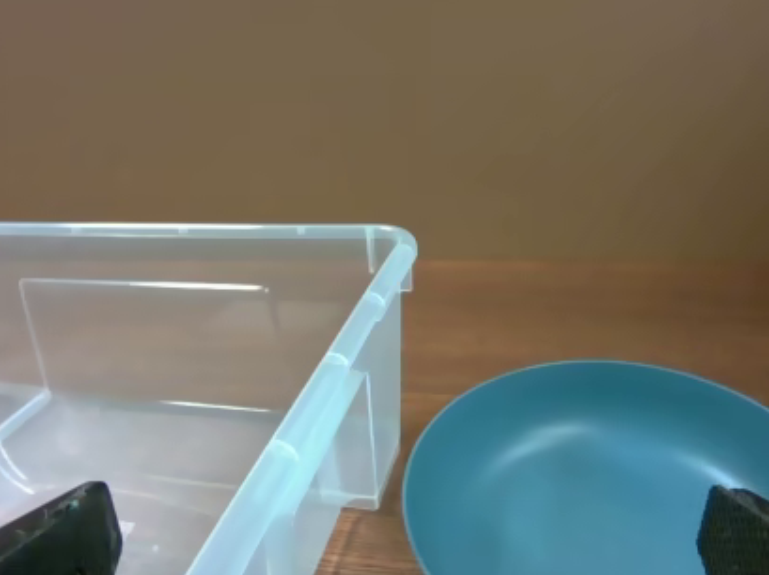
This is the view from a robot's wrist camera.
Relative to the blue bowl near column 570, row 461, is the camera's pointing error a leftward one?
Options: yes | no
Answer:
yes
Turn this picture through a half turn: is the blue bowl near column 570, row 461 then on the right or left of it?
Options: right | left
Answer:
left
